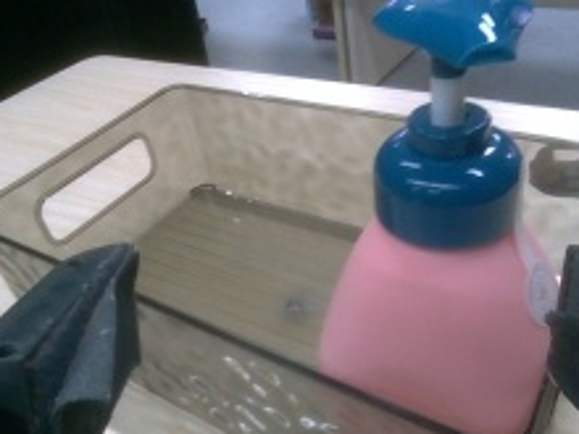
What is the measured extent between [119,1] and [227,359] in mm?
1441

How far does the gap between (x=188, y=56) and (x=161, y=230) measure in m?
1.297

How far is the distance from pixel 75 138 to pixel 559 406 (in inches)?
17.26

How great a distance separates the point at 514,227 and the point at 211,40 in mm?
2814

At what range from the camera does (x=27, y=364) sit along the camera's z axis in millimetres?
64

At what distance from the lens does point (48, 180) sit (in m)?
0.304

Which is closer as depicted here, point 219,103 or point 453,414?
point 453,414

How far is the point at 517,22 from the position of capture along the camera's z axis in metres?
0.107

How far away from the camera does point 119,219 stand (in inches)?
13.81

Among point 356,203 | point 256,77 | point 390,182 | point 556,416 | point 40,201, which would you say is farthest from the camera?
point 256,77

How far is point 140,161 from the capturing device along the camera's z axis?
455mm

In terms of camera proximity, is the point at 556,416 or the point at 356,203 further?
the point at 356,203

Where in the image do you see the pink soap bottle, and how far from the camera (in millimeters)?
[446, 316], 146 millimeters

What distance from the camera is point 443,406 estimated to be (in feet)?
0.493

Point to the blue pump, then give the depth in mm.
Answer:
[453,14], 109 mm

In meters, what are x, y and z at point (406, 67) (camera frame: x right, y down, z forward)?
(0.410, -0.526, 2.024)

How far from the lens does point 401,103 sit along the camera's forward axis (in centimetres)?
47.1

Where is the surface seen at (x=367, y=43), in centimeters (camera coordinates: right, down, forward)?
(25.4, -56.9, 189.3)

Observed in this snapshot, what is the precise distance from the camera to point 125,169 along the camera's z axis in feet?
1.470
